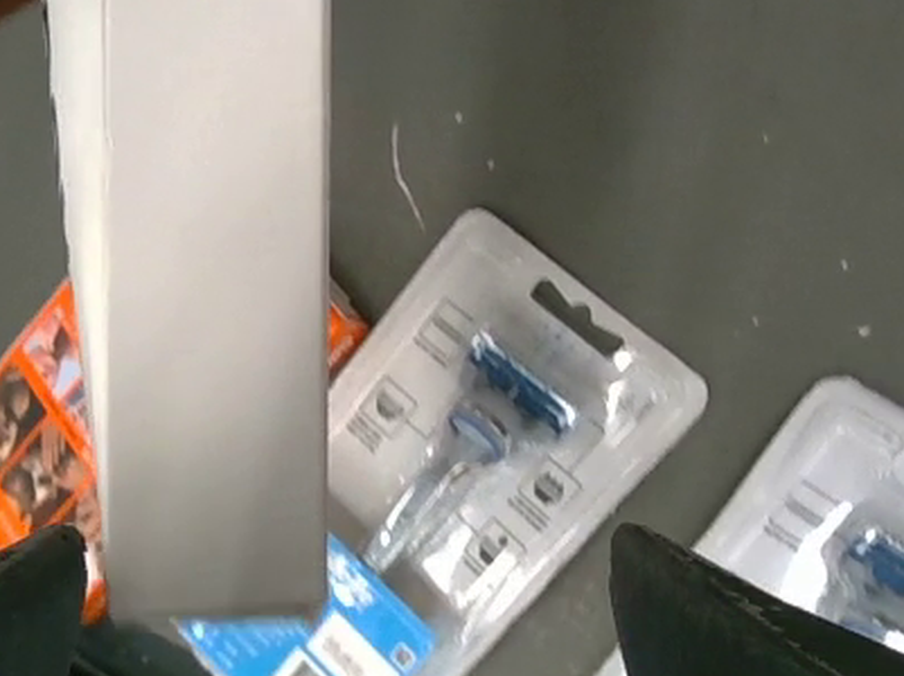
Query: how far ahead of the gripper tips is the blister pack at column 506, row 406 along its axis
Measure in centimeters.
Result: I'd say 11.1 centimeters.
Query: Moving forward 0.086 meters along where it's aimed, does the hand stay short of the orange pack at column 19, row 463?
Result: Yes
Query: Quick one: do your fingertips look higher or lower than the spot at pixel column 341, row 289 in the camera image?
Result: The fingertips are lower in the camera image.
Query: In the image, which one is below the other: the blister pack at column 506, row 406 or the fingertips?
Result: In the image, the fingertips are below the blister pack at column 506, row 406.
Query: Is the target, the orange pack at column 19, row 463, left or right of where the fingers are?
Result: I'd say left.
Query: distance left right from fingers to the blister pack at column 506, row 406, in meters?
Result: Around 0.050 meters right.
